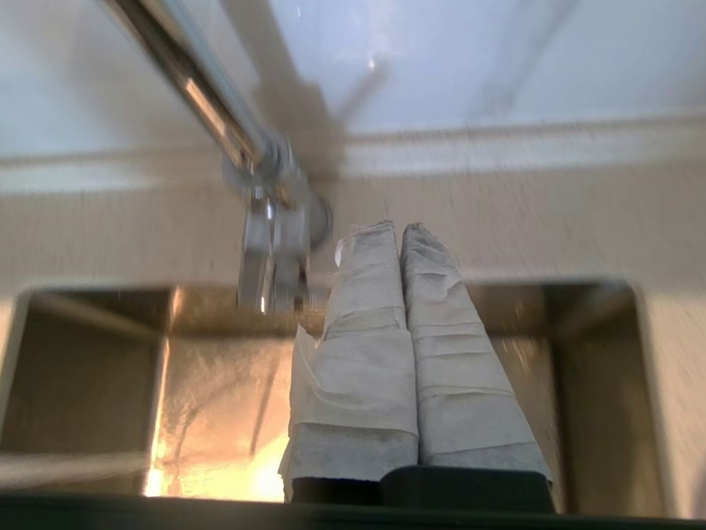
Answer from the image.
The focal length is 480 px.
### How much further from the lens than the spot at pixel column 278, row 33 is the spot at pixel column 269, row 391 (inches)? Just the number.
12.5

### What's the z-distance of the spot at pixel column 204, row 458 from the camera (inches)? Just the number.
23.3

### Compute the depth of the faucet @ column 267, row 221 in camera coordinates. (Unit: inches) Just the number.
13.0

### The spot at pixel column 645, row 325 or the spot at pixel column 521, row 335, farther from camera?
spot at pixel column 521, row 335

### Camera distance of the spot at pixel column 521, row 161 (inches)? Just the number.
15.1

